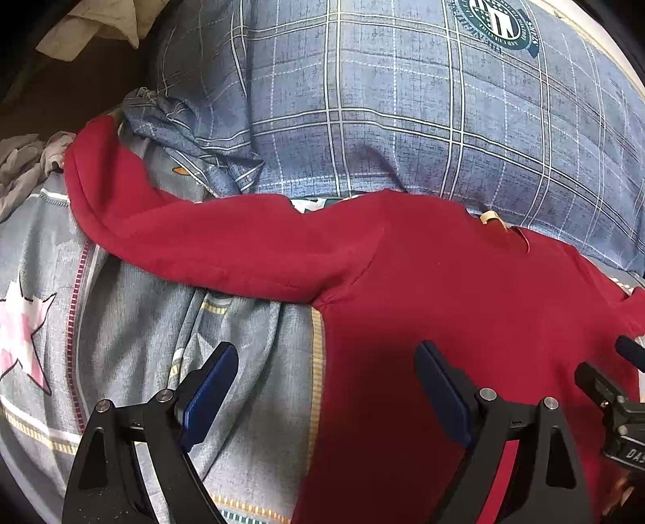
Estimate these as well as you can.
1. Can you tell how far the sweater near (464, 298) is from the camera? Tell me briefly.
About 0.181 meters from the camera.
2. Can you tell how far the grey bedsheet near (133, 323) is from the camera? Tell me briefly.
About 0.164 meters from the camera.
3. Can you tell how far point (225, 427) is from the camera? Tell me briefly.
About 0.127 meters from the camera.
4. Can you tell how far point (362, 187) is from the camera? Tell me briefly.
About 0.305 meters from the camera.
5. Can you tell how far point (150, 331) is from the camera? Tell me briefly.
About 0.175 meters from the camera.
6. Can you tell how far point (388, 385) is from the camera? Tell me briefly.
About 0.142 meters from the camera.
